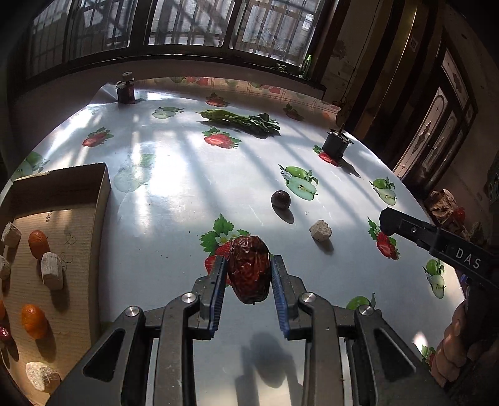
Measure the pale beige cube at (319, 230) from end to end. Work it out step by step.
True span ≈ 2.7 cm
Opposite edges: (314, 223), (327, 239)
Span in pixels = √((327 − 314)² + (239 − 223)²) = 21 px
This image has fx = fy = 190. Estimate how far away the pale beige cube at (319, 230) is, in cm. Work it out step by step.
Distance from the camera = focal length × true span ÷ span in pixels = 190 × 2.7 ÷ 21 = 24.4 cm
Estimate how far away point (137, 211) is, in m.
0.202
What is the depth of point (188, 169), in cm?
27.3
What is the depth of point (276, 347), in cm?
14.0
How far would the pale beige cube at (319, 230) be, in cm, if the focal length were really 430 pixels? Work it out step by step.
Distance from the camera = focal length × true span ÷ span in pixels = 430 × 2.7 ÷ 21 = 55.3 cm
